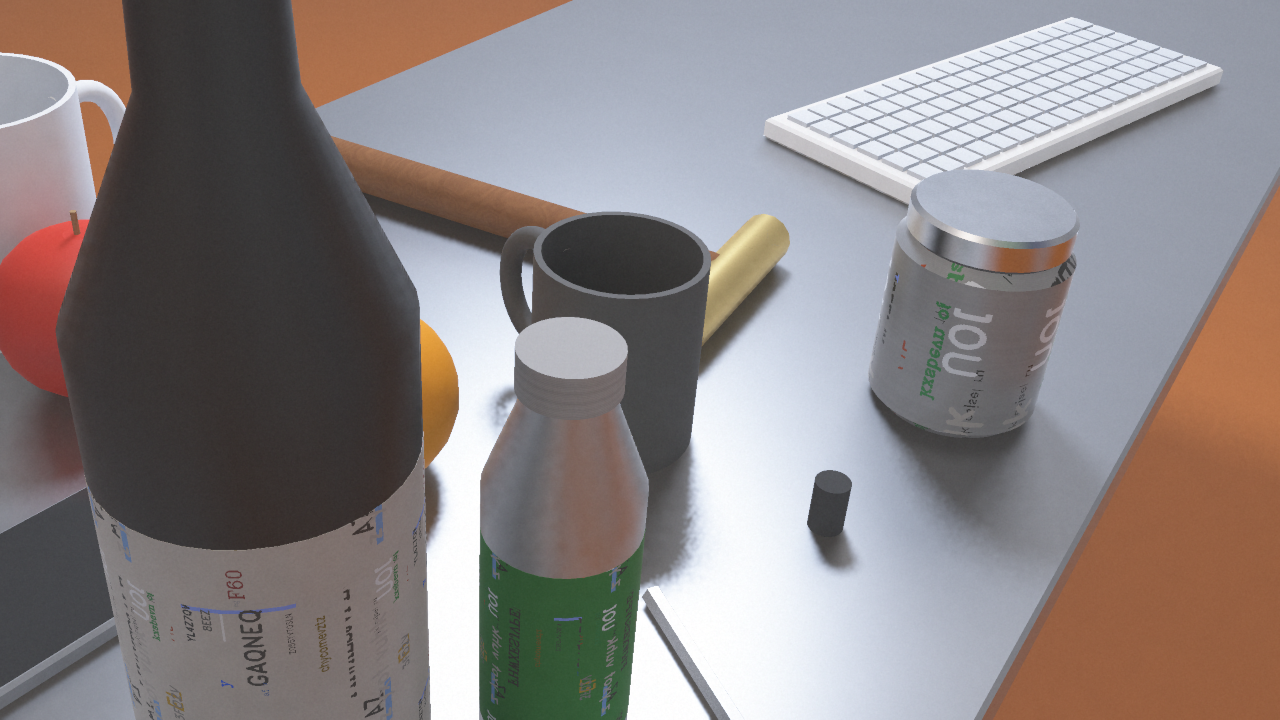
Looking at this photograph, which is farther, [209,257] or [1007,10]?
[1007,10]

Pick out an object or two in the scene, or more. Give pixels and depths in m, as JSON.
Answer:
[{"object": "jar", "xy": [973, 302], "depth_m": 0.540}, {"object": "cap", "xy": [829, 503], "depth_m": 0.512}]

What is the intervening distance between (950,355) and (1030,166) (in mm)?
316

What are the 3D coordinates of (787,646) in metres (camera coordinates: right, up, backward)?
(0.053, -0.102, -0.471)

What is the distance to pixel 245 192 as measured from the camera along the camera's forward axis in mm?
250

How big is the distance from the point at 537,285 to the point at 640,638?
0.470ft

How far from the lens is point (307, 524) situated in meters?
0.28

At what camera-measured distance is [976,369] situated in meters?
0.56

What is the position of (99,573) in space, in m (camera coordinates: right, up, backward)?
(-0.191, -0.075, -0.466)

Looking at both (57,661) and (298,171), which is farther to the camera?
(57,661)

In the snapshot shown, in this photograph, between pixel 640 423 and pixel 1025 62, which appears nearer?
pixel 640 423

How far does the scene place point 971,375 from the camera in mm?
558

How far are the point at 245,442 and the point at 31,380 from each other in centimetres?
32.5

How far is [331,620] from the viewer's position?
0.973 ft

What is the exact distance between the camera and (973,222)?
1.772 feet

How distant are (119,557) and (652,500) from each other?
0.894 feet

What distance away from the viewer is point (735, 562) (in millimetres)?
506

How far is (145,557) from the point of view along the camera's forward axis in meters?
0.28
